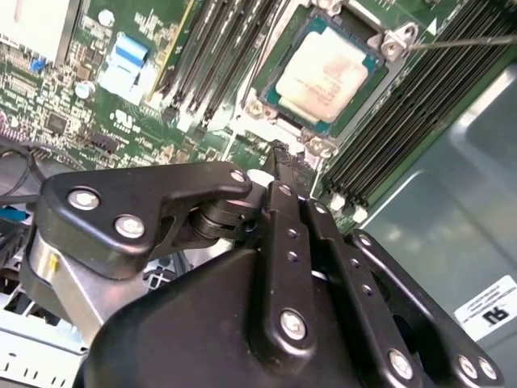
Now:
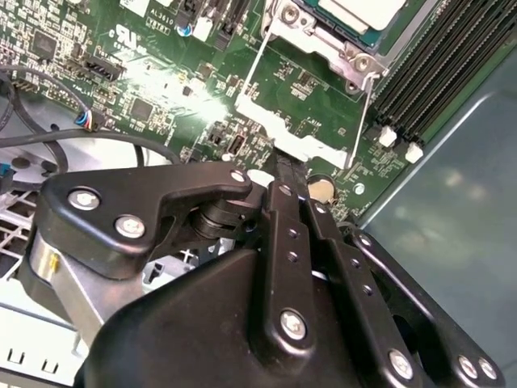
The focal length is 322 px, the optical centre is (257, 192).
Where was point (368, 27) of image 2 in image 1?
[319, 120]
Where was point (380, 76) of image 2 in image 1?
[330, 155]
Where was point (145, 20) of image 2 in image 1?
[139, 107]
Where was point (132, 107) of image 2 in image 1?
hidden
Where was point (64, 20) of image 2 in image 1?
[73, 106]
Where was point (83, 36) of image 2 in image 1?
[89, 118]
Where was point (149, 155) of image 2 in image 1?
hidden
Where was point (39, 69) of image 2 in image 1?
[52, 140]
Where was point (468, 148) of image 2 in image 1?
[401, 215]
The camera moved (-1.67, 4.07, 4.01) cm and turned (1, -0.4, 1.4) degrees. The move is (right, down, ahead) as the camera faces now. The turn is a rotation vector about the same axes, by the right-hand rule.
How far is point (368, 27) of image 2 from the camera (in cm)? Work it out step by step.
Match in image 1: (319, 120)
Lens distortion: small
Corrected for the turn = (319, 120) rotated by (-1, 0.4, -1.4) degrees = (319, 124)
Disparity in y = 124 - 27 = 97 px
Pixels from centre = 124 - 192 = -68 px
Depth = (focal length * move down - pixels from centre * move ahead) / disparity = (322 * 4.07 - (-68) * 4.01) / 97 = (1310.54 - (-272.68)) / 97 = 1583.22 / 97 = 16.3 cm
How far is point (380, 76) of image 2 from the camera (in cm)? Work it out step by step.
Match in image 1: (330, 155)
Lens distortion: small
Corrected for the turn = (330, 155) rotated by (-1, 0.4, -1.4) degrees = (331, 159)
Disparity in y = 159 - 76 = 83 px
Pixels from centre = 159 - 192 = -33 px
Depth = (focal length * move down - pixels from centre * move ahead) / disparity = (322 * 4.07 - (-33) * 4.01) / 83 = (1310.54 - (-132.33)) / 83 = 1442.87 / 83 = 17.4 cm
